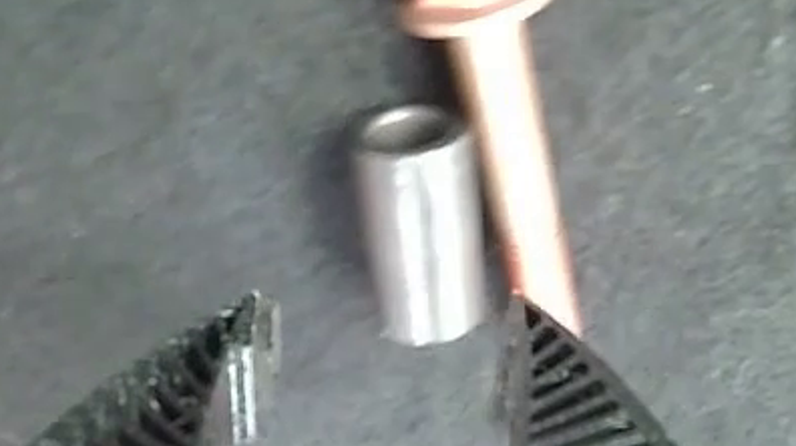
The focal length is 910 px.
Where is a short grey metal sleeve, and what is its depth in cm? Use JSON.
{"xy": [421, 230], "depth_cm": 15.4}
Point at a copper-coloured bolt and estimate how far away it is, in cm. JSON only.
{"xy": [489, 49], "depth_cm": 14.1}
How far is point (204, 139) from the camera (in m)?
0.160
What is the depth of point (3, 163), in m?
0.165
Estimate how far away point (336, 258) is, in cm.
16.9
